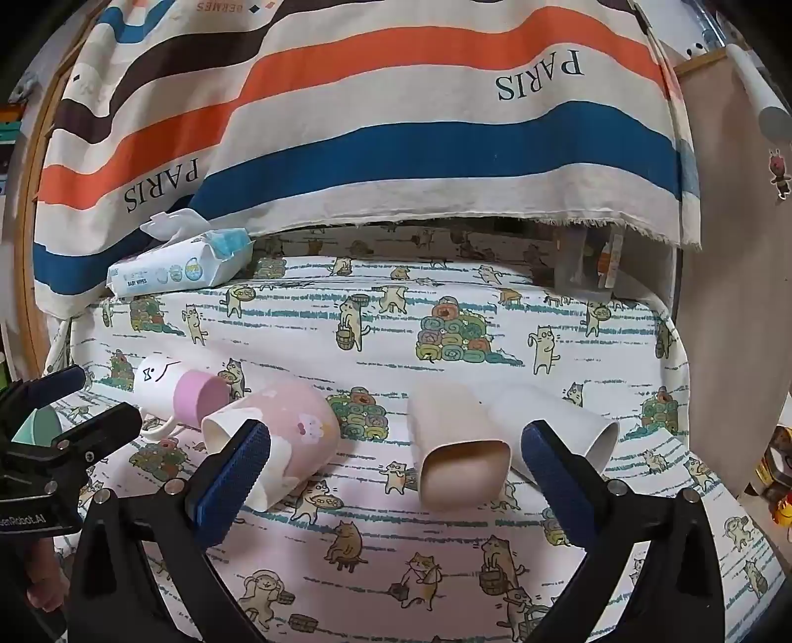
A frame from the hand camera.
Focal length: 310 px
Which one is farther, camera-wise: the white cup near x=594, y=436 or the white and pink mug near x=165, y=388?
the white and pink mug
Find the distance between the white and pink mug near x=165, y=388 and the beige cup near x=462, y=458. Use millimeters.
307 millimetres
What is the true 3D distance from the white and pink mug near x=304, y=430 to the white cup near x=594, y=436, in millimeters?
213 millimetres
